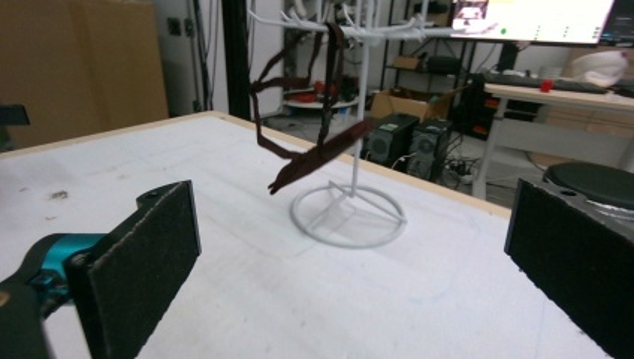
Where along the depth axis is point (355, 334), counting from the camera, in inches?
9.6 in
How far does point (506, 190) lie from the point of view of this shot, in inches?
74.6 in
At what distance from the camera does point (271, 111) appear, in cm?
280.2 cm
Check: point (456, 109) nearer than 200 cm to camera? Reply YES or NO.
NO
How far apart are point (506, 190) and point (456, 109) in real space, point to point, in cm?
97.8 cm
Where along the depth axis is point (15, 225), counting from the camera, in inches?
13.5 in
